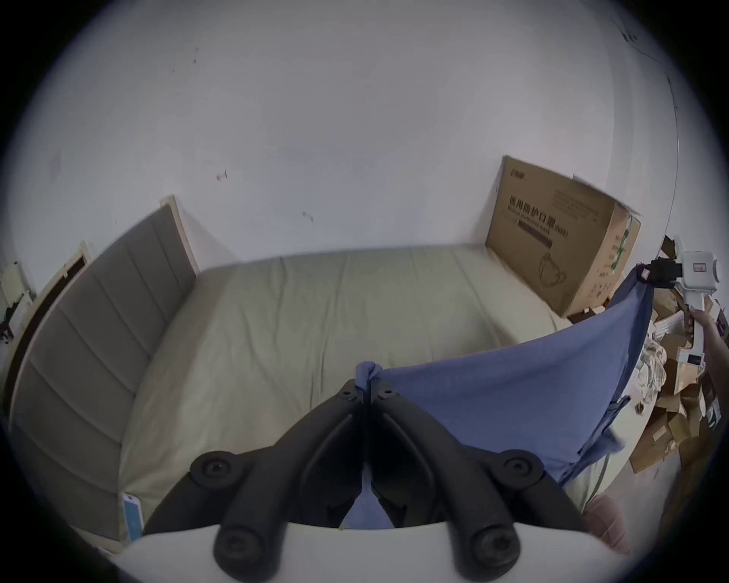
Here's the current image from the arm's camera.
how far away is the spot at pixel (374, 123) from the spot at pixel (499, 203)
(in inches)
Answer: 28.6 in
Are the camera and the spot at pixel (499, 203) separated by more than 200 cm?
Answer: nope
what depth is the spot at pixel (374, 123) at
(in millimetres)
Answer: 653 mm
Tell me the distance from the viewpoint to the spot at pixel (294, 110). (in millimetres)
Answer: 568 mm
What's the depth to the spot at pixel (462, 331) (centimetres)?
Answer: 58.2 cm
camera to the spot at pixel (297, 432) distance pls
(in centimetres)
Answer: 6.4 cm
